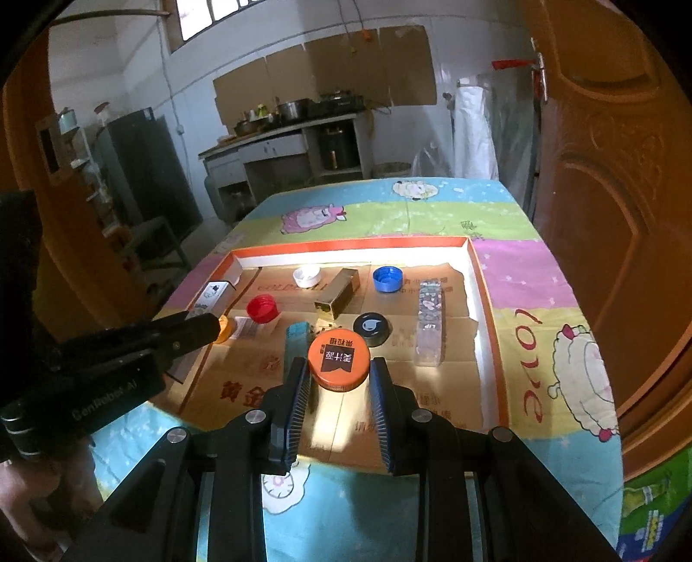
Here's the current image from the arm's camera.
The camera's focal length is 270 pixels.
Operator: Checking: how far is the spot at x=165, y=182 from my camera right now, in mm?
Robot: Approximately 2110 millimeters.
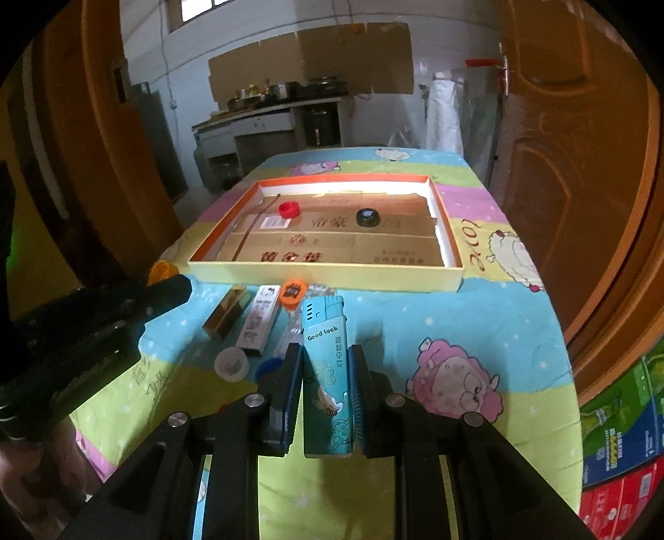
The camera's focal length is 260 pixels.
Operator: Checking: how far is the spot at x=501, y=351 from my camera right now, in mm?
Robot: Approximately 179 millimeters.
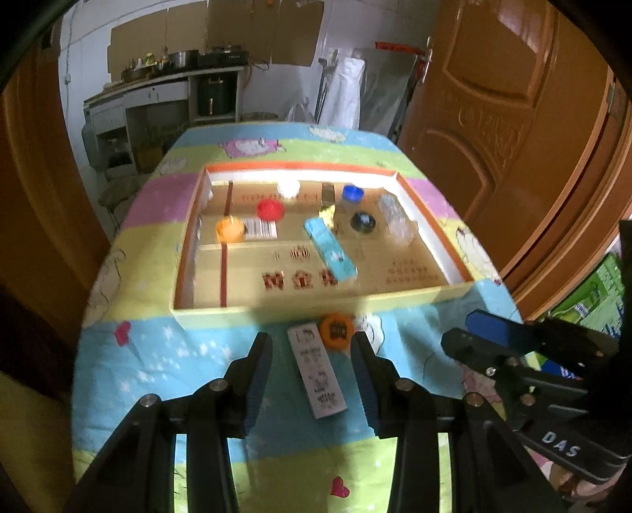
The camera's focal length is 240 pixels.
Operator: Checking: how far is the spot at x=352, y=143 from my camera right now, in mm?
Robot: Approximately 492 millimeters.
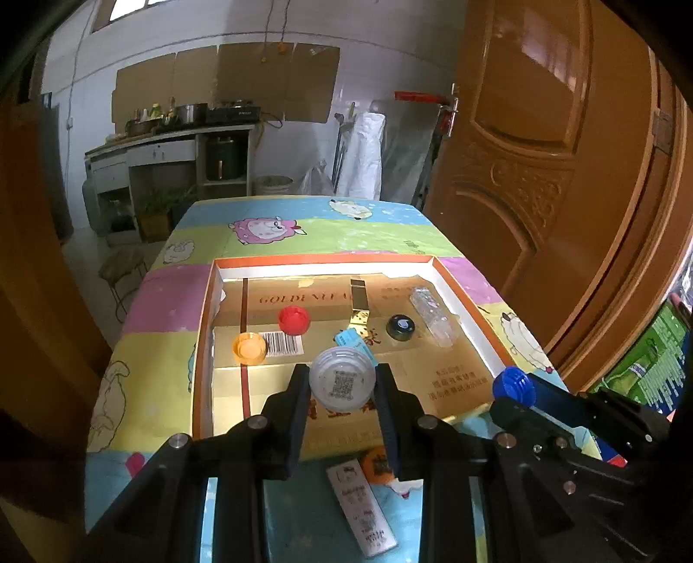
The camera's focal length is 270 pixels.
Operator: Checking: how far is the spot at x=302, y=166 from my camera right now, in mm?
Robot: Approximately 1834 millimeters.
